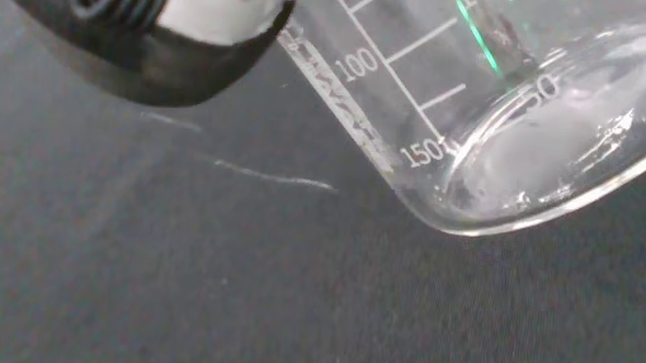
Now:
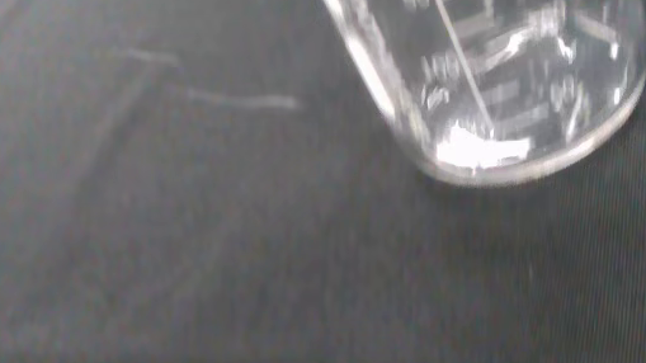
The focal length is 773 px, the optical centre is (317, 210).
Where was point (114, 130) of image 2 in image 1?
[135, 186]
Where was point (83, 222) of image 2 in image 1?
[105, 273]
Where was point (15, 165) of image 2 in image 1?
[24, 209]
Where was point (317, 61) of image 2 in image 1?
[348, 146]
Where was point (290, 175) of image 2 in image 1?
[328, 250]
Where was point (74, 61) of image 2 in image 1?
[84, 114]
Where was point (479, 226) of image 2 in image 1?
[522, 316]
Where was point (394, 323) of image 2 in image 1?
out of view
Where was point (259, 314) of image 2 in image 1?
out of view
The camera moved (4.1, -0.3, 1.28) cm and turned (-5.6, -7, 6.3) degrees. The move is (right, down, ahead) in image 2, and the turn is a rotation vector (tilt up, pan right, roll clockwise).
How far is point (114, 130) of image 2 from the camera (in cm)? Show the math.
Match in image 1: (135, 186)
Lens distortion: small
Corrected for the turn = (135, 186) rotated by (5.6, 7, -6.3) degrees = (226, 126)
Shift in x = 226 - 114 = 112 px
Pixels from centre = 226 - 317 = -91 px
Depth = (focal length * move right - pixels from centre * move ahead) / shift = (773 * 4.1 - (-91) * 1.28) / 112 = (3169.3 - (-116.48)) / 112 = 3285.78 / 112 = 29.3 cm
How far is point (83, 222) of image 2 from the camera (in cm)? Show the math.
Match in image 1: (105, 273)
Lens distortion: small
Corrected for the turn = (105, 273) rotated by (5.6, 7, -6.3) degrees = (208, 214)
Shift in x = 208 - 83 = 125 px
Pixels from centre = 208 - 317 = -109 px
Depth = (focal length * move right - pixels from centre * move ahead) / shift = (773 * 4.1 - (-109) * 1.28) / 125 = (3169.3 - (-139.52)) / 125 = 3308.82 / 125 = 26.5 cm
